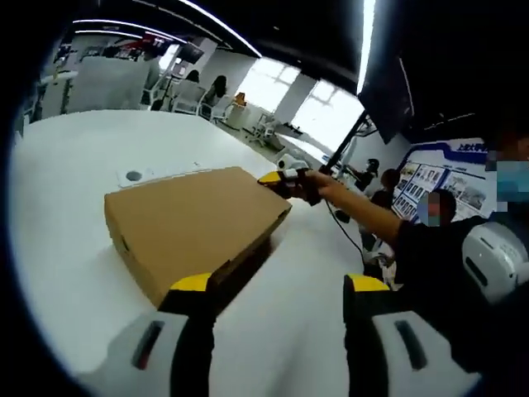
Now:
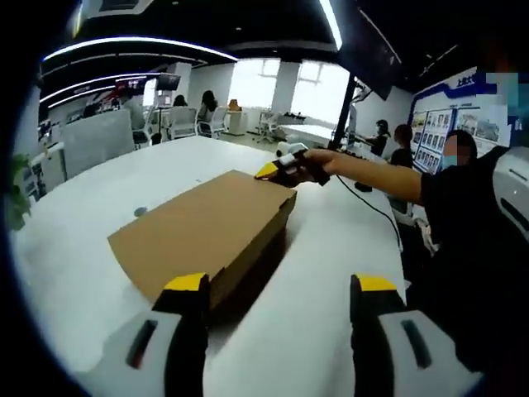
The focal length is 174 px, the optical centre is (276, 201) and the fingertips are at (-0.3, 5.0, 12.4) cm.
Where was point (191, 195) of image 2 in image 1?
[195, 180]
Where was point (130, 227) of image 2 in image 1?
[129, 192]
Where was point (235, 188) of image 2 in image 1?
[239, 186]
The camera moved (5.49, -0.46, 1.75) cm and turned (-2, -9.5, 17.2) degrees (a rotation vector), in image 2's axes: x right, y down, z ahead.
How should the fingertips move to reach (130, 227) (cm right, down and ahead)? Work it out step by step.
In image 1: (129, 192)
Lens distortion: too large to triangulate
Estimated depth: about 17.1 cm
Right of the camera: about -19.9 cm
Down from the camera: about 3.5 cm
Offset = (right, down, depth) - fingertips = (-19.9, 3.5, 17.1) - (-0.3, 5.0, 12.4) = (-19.6, -1.5, 4.7) cm
Between the fingers? no
